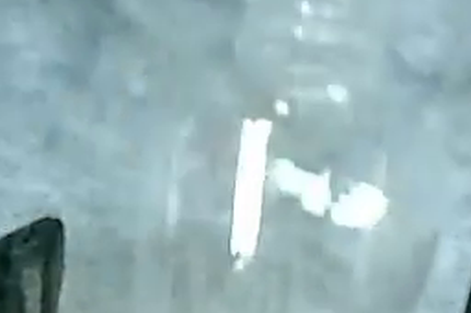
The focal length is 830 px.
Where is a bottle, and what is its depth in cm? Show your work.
Position in the image: (284, 271)
Edges: (164, 224), (420, 290)
Size in the image = sqrt((420 - 164)**2 + (290 - 224)**2) = 264 px
Real size ~ 4.7 cm
Depth = focal length * real size / size in the image = 830 * 4.7 / 264 = 14.8 cm
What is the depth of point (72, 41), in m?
0.13
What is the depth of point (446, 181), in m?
0.14
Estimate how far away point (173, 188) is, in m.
0.14
